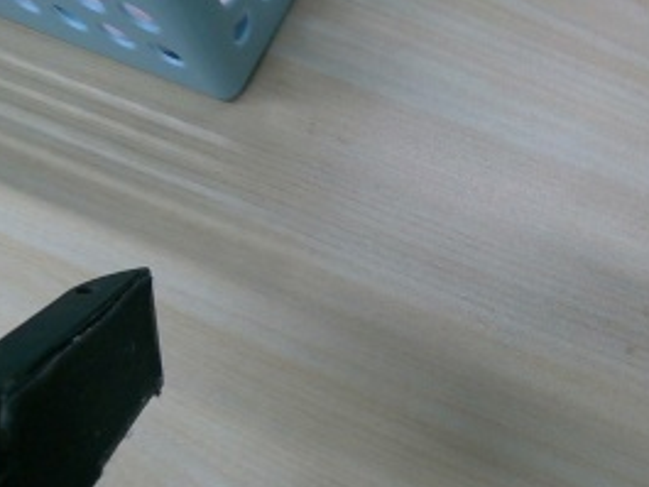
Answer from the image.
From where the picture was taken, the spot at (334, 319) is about 5.7in away.
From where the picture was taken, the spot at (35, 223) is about 6.3in away.
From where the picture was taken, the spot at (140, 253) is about 6.1in away.
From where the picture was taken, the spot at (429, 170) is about 6.0in away.
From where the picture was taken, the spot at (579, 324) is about 5.4in away.
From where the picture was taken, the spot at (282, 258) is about 5.9in away.
